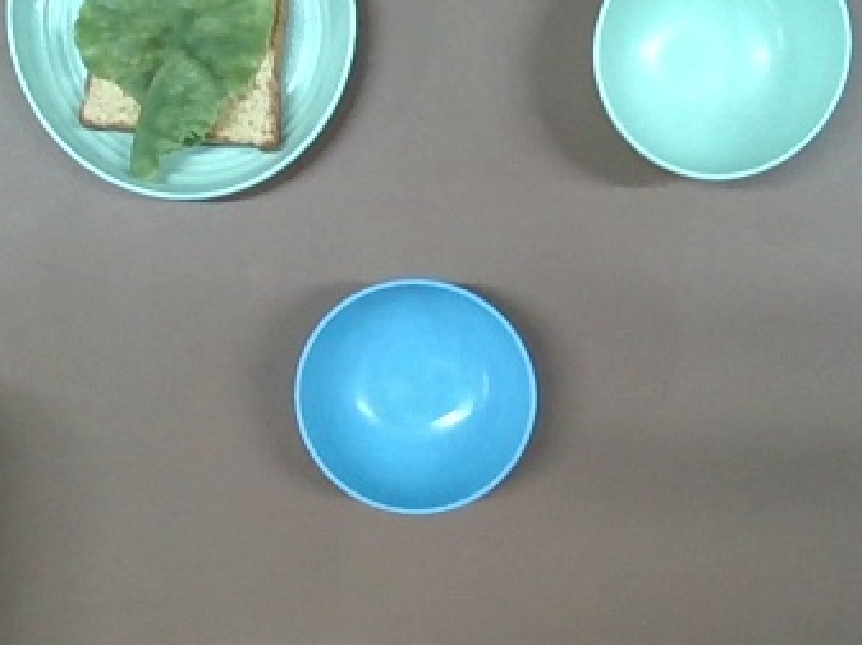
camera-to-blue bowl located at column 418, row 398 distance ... 60.7 centimeters
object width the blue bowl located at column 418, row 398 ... 13.8 centimeters
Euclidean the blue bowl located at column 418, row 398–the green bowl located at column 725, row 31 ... 27.6 centimeters
